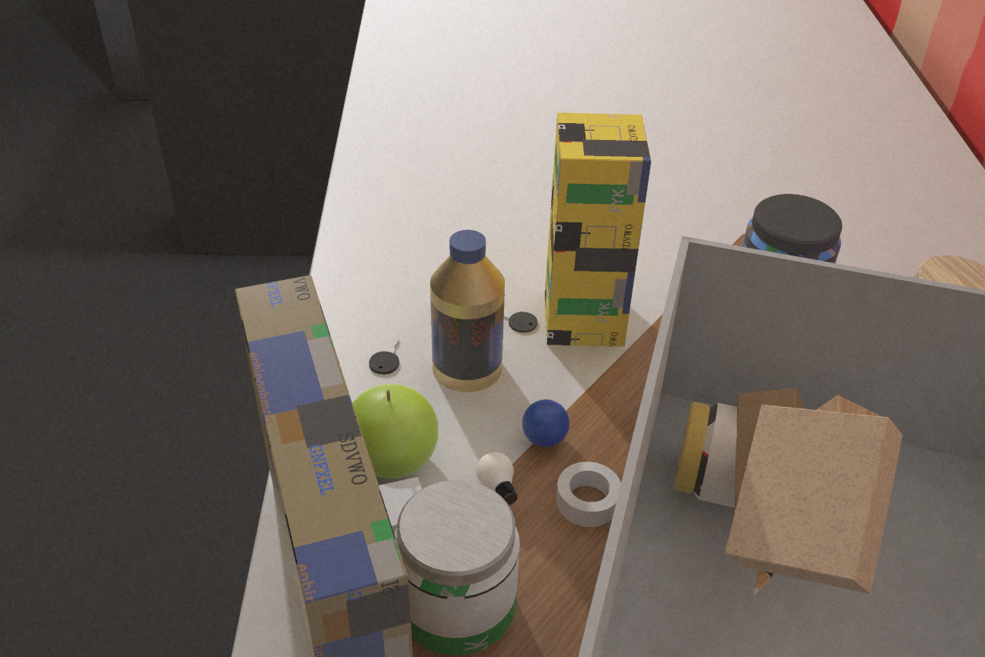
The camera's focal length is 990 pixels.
The key at pixel <385, 359> — depth? Use a full sentence. The photo places the key at pixel <385, 359> at a depth of 91.0 cm.
Work out how far the box at pixel <595, 227> is from the camera's viewpoint. Use a full sentence. Relative to the camera, the box at pixel <595, 227> sits at a depth of 84.4 cm.
Give the 3D distance separating the spot at pixel <258, 443> and the jar at pixel <459, 565>. Use a full sentence. The 3D distance between the spot at pixel <258, 443> and the jar at pixel <459, 565> comes to 117.1 cm.
What's the depth to the spot at pixel <504, 476>? Use a full sentence. The spot at pixel <504, 476> is at a depth of 78.1 cm.
Could you check if the jar at pixel <459, 565> is closer to the camera than 95 cm? (yes/no) Yes.
What's the length of the vector from the box at pixel <595, 227> to the spot at pixel <543, 70>? Use a full sentence. The distance of the box at pixel <595, 227> from the spot at pixel <543, 70> is about 57.8 cm.
